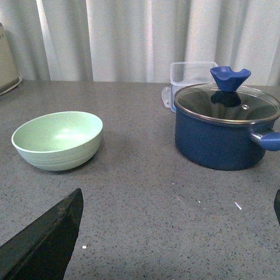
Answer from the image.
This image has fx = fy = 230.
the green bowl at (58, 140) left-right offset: left by 7.3 inches
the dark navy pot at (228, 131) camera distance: 12.8 inches
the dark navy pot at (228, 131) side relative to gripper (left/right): right
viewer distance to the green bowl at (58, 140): 16.6 inches
